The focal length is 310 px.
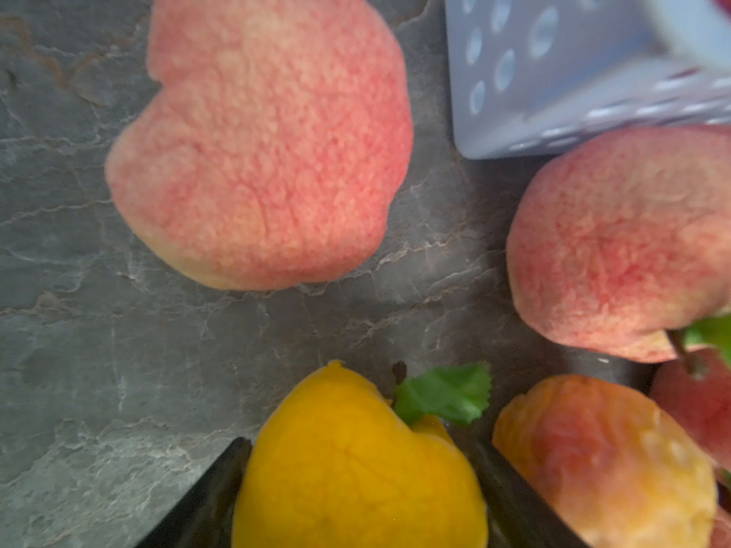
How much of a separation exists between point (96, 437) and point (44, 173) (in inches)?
3.45

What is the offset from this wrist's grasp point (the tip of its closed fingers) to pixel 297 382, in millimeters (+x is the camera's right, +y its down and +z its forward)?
(-24, -11, 25)

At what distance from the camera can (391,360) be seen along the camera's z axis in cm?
12.6

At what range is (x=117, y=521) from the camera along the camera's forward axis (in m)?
0.11

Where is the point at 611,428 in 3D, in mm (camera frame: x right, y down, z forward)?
(68, 40, 86)

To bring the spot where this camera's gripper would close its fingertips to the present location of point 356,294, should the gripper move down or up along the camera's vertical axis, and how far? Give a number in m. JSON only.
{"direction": "up", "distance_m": 0.043}

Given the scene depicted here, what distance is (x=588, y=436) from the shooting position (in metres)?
0.09

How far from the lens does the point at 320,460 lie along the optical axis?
0.206ft

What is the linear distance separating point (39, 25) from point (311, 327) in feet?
0.42

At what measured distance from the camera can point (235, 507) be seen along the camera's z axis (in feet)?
0.23

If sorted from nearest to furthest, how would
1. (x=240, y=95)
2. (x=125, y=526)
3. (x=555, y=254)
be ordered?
(x=240, y=95)
(x=555, y=254)
(x=125, y=526)

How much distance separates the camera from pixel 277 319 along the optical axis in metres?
0.12

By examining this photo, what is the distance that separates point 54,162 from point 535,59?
0.478 feet

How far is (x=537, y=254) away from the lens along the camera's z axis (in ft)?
0.30

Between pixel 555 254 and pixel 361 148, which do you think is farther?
pixel 555 254

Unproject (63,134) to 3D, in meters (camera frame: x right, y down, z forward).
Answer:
(-0.101, -0.043, 0.099)

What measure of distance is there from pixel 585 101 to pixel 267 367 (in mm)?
120

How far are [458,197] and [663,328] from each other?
0.241 ft

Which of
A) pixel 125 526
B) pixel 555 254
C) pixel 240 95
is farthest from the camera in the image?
pixel 125 526

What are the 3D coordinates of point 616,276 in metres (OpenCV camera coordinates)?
(0.062, 0.001, 0.077)

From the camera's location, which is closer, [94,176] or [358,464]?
[358,464]

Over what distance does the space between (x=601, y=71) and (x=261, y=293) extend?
10.9 centimetres

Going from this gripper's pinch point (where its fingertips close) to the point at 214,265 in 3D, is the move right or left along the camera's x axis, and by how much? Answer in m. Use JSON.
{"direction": "left", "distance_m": 0.030}

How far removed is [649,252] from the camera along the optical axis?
73 mm

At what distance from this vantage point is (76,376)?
0.343ft

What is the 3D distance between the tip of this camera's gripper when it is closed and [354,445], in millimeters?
35

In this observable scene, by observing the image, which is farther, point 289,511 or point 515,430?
point 515,430
